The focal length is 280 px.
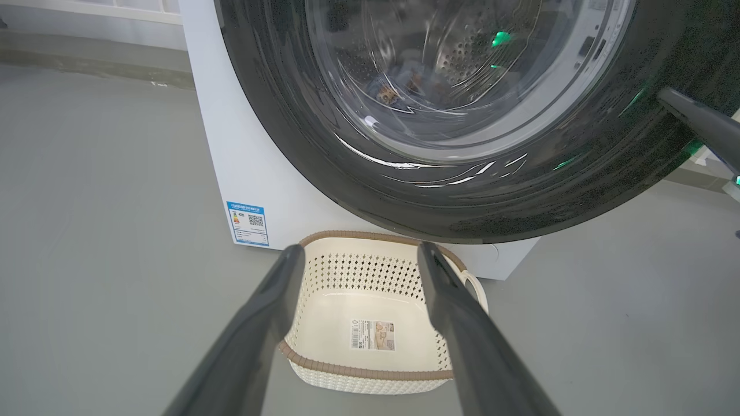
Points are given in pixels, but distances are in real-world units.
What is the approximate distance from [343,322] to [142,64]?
3.894 feet

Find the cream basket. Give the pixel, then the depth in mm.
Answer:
(364,373), 307 mm

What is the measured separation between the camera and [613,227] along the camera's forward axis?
0.873 m

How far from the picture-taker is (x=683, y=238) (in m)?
0.889

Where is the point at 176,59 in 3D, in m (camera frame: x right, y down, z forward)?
(-0.757, -0.568, 1.079)

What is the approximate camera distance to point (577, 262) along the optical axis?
719 millimetres

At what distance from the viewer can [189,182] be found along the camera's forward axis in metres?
0.711

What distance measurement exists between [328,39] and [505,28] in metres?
0.219

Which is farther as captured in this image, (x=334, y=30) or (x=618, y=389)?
(x=618, y=389)

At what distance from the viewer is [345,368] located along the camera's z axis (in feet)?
1.009

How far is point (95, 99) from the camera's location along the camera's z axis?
922mm

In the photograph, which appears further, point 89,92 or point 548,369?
point 89,92

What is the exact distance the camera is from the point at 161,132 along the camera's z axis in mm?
838

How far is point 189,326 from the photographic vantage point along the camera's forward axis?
0.450 metres

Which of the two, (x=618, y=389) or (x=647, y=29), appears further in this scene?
(x=618, y=389)

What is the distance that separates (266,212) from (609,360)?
0.701 metres

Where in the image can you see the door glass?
[432,85]

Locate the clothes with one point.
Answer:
(399,90)

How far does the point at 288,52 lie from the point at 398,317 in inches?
17.99

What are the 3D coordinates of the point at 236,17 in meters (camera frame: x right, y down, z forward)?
(-0.138, -0.196, 0.288)
